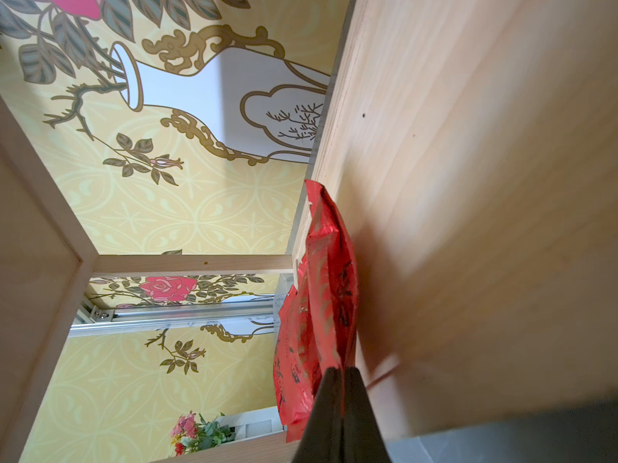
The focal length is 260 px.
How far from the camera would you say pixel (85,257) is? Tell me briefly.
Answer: Its depth is about 254 mm.
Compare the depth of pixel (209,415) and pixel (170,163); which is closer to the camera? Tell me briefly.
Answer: Going with pixel (170,163).
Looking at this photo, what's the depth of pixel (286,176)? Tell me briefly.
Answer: About 413 mm from the camera.
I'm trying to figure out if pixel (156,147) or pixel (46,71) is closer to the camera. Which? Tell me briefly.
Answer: Pixel (46,71), I think.
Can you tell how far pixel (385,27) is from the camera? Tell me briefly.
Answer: The camera is 124 mm from pixel (385,27).
